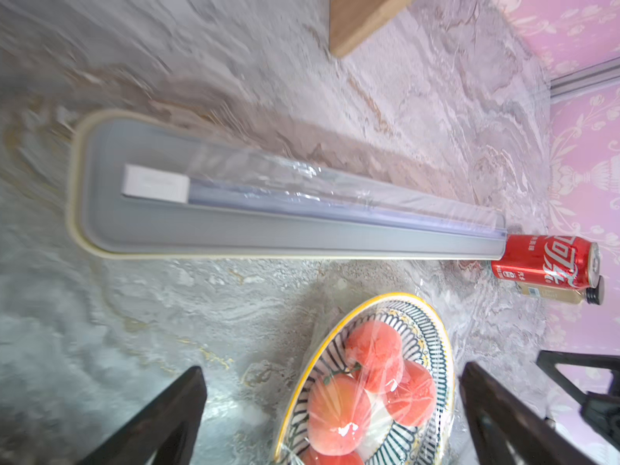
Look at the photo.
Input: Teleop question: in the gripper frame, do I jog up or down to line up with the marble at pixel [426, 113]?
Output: Up.
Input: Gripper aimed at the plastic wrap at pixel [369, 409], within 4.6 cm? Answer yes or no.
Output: No.
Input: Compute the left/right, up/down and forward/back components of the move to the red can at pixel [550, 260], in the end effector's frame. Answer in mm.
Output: 277 mm to the right, 98 mm down, 219 mm forward.
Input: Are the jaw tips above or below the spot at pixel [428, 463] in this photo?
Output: Above.
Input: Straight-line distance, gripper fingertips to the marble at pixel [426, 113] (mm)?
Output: 300 mm.
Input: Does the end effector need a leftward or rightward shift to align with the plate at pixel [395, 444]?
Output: Right.
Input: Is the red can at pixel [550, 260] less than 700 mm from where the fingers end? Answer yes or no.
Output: Yes.
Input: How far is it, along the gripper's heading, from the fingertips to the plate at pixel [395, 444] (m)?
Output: 0.083 m.
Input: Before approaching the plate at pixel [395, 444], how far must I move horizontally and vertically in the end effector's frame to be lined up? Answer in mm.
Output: 63 mm to the right, 220 mm down.
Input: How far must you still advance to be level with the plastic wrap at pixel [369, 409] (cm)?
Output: 5.1 cm.
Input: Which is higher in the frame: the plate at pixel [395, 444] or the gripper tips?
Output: The gripper tips.
